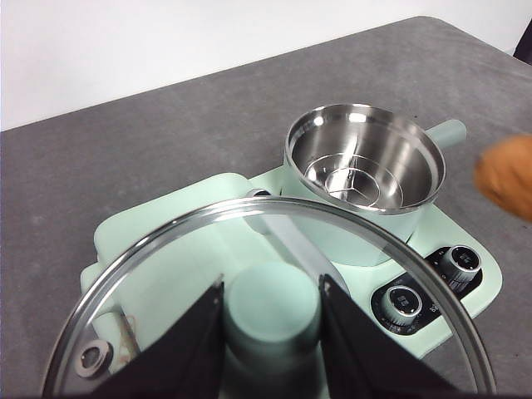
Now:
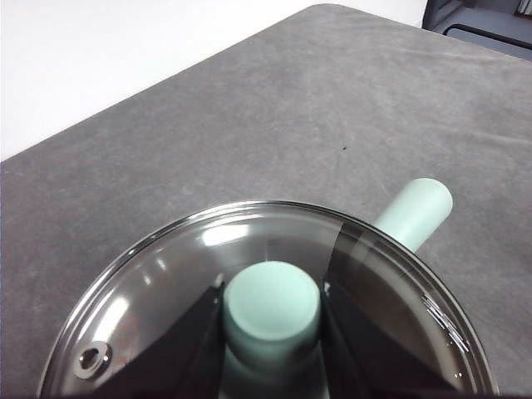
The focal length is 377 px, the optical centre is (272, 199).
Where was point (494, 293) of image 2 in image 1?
[486, 212]
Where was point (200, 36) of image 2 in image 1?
[331, 23]
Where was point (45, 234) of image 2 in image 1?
[224, 121]
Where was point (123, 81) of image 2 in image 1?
[276, 43]
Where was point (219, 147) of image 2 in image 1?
[331, 98]
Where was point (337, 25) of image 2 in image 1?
[433, 34]
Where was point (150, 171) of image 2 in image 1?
[285, 102]
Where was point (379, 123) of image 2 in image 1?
[444, 107]
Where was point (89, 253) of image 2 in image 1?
[249, 135]
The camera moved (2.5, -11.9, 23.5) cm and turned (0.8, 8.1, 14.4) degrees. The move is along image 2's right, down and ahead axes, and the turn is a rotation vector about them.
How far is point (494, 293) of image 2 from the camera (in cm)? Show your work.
In image 1: (486, 212)
Lens distortion: small
With the camera's turn undone = (486, 212) rotated by (-0.8, -8.1, -14.4) degrees = (418, 172)
Parallax in y = 172 - 293 = -121 px
Pixels from centre = 172 - 199 = -27 px
Depth = (focal length * move down - pixels from centre * move ahead) / parallax = (377 * (-11.9) - (-27) * 23.5) / (-121) = (-4486.3 - (-634.5)) / (-121) = -3851.8 / (-121) = 31.8 cm
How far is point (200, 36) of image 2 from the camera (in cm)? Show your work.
In image 1: (331, 23)
Lens distortion: small
With the camera's turn undone = (331, 23) rotated by (-0.8, -8.1, -14.4) degrees = (233, 28)
Parallax in x = 233 - 200 = 33 px
Pixels from centre = 233 - 272 = -39 px
Depth = (focal length * move right - pixels from centre * move ahead) / parallax = (377 * 2.5 - (-39) * 23.5) / 33 = (942.5 - (-916.5)) / 33 = 1859 / 33 = 56.3 cm
